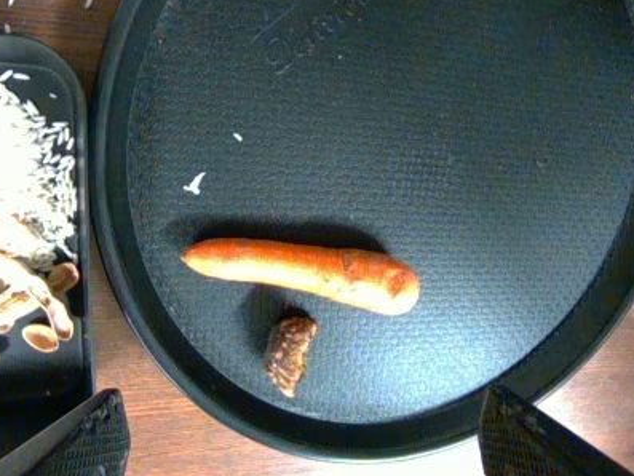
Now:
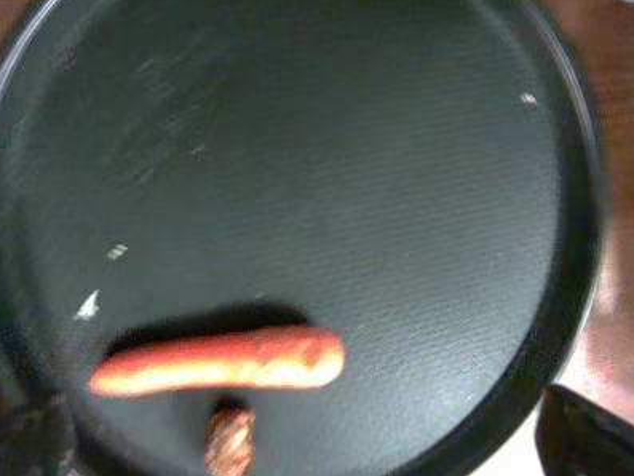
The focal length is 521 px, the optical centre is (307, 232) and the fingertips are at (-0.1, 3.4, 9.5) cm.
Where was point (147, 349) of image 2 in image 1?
[244, 241]
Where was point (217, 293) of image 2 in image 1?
[317, 204]
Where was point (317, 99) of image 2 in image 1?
[459, 41]
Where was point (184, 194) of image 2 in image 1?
[314, 97]
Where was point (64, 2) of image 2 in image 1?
out of view
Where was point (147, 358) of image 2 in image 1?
[243, 249]
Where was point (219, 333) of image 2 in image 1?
[311, 244]
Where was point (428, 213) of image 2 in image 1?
[520, 180]
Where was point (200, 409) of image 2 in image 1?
[266, 313]
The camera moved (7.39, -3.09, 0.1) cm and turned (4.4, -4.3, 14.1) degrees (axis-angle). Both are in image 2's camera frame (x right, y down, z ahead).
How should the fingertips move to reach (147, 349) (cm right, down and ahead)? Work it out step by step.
Same point in image 1: (244, 241)
Lens distortion: small
With the camera's turn undone = (244, 241) rotated by (-4.4, 4.3, -14.1) degrees = (292, 291)
Disparity in x = 292 - 147 = 145 px
Pixels from centre = 292 - 307 = -15 px
Depth = (focal length * move right - pixels from centre * move ahead) / disparity = (521 * 7.39 - (-15) * 0.1) / 145 = (3850.19 - (-1.5)) / 145 = 3851.69 / 145 = 26.6 cm
Right of the camera = (x - centre x) * depth / focal length = (147 - 307) * 26.6 / 521 = -8.2 cm
Down from the camera = (y - centre y) * depth / focal length = (349 - 232) * 26.6 / 521 = 6.0 cm
From the fingertips = (right, down, depth) - fingertips = (-8.2, 6.0, 26.6) - (-0.1, 3.4, 9.5) = (-8.1, 2.6, 17.1) cm
If I closed now, would that point be between the fingertips? no
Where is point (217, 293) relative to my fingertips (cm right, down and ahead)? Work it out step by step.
Same point in image 1: (317, 204)
Lens distortion: small
With the camera's turn undone = (317, 204) rotated by (-4.4, 4.3, -14.1) degrees = (354, 237)
Disparity in x = 354 - 217 = 137 px
Pixels from centre = 354 - 307 = 47 px
Depth = (focal length * move right - pixels from centre * move ahead) / disparity = (521 * 7.39 - 47 * 0.1) / 137 = (3850.19 - 4.7) / 137 = 3845.49 / 137 = 28.1 cm
Right of the camera = (x - centre x) * depth / focal length = (217 - 307) * 28.1 / 521 = -4.9 cm
Down from the camera = (y - centre y) * depth / focal length = (293 - 232) * 28.1 / 521 = 3.3 cm
From the fingertips = (right, down, depth) - fingertips = (-4.9, 3.3, 28.1) - (-0.1, 3.4, 9.5) = (-4.8, -0.1, 18.6) cm
If I closed now, would that point be between the fingertips? no
